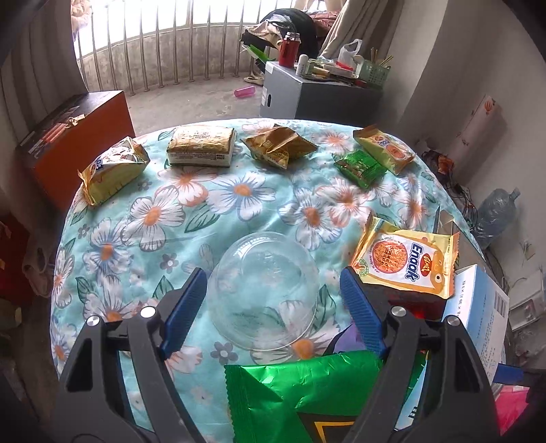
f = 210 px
The segment joining the flowered tabletop at pixel column 204, row 204 and pixel column 368, row 149 has a length of 25.8cm.
As for the yellow Enaak wrapper at pixel column 406, row 262 and the flowered tabletop at pixel column 204, row 204, the farther away is the flowered tabletop.
The green foil packet at pixel column 300, row 392 is at a depth of 8.8cm.
